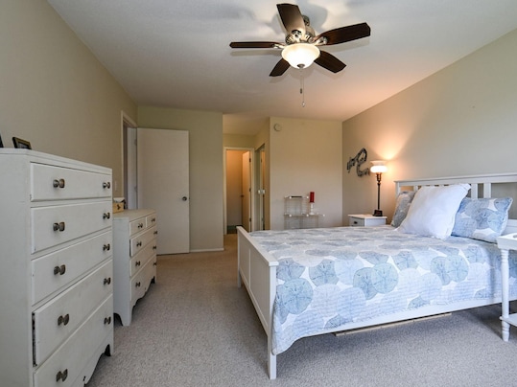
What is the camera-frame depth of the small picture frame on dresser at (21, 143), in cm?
154.6
